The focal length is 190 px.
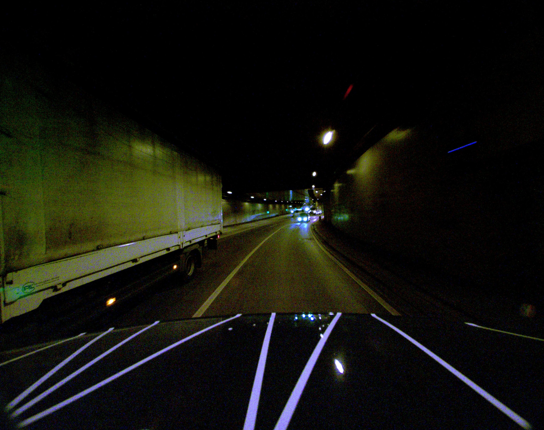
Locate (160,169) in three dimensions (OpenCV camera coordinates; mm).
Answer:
(-1908, -774, 3362)

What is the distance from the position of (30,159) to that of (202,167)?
3561 millimetres

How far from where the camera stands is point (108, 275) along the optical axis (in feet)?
7.57

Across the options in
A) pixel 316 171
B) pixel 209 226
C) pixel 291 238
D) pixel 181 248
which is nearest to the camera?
pixel 181 248

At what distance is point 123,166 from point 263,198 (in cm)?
4110

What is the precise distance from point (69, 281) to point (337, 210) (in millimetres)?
16299

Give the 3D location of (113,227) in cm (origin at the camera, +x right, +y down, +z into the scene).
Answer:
(-193, 15, 239)

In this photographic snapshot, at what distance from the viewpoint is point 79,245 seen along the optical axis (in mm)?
1998

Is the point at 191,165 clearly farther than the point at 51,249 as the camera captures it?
Yes

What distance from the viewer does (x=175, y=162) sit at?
154 inches

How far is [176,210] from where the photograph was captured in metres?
3.79

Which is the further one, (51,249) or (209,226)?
(209,226)

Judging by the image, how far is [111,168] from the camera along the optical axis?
2402 millimetres

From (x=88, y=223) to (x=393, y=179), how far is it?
7206 mm

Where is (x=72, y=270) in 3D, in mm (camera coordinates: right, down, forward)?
(-1951, 543, 1928)

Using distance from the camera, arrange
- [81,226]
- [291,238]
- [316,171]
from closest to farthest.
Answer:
[81,226]
[291,238]
[316,171]

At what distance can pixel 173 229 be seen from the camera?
367 centimetres

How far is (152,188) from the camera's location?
313 cm

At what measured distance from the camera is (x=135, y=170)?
278 cm

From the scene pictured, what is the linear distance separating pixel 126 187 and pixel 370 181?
8.08 metres

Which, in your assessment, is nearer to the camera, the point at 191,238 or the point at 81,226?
the point at 81,226

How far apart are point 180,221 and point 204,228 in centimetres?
118

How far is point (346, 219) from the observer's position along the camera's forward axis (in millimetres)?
12340
